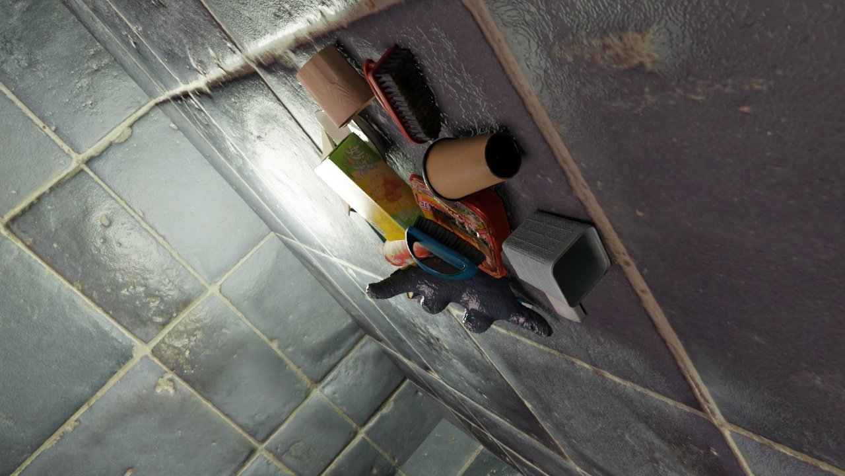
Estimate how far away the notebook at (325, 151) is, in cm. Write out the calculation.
Opposite edges: (326, 131), (344, 211)
True span parallel to the image plane ~ 17.9 cm
Apparent span = sqrt((344 - 326)**2 + (211 - 131)**2) = 82 px
Focal length ~ 610 px
Distance = focal length * true span / apparent span = 610 * 17.9 / 82 = 133.2 cm
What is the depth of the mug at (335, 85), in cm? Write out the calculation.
Opposite edges: (311, 57), (360, 112)
True span parallel to the image plane ~ 11.9 cm
Apparent span = sqrt((360 - 311)**2 + (112 - 57)**2) = 74 px
Distance = focal length * true span / apparent span = 610 * 11.9 / 74 = 98.1 cm
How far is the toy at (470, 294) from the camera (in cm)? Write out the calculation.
Opposite edges: (370, 297), (531, 309)
True span parallel to the image plane ~ 30.5 cm
Apparent span = sqrt((531 - 370)**2 + (309 - 297)**2) = 161 px
Distance = focal length * true span / apparent span = 610 * 30.5 / 161 = 115.6 cm
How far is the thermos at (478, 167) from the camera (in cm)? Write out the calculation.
Opposite edges: (422, 172), (522, 162)
True span parallel to the image plane ~ 13.6 cm
Apparent span = sqrt((522 - 422)**2 + (172 - 162)**2) = 100 px
Distance = focal length * true span / apparent span = 610 * 13.6 / 100 = 83.0 cm
